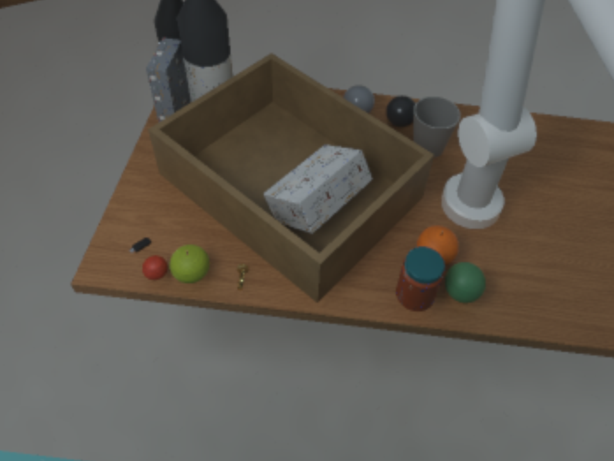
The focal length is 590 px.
Estimate the distance from the camera to the box at (168, 78). (in cm)
=> 106
depth from camera for pixel (134, 99)
(in cm)
=> 257
Distance of the ball at (465, 282) from the lens (cm)?
=> 94
How far does the cup at (435, 117) lie from the point of view of this shot (cm)?
=> 116
delta depth pixel (340, 62) vs pixel (437, 124) (cm)?
=> 157
How far away from the viewer does pixel (419, 108) sit (cm)?
=> 114
Along the viewing direction, how far away is pixel (257, 48) (cm)?
=> 279
depth from camera for pixel (168, 102)
(in cm)
=> 111
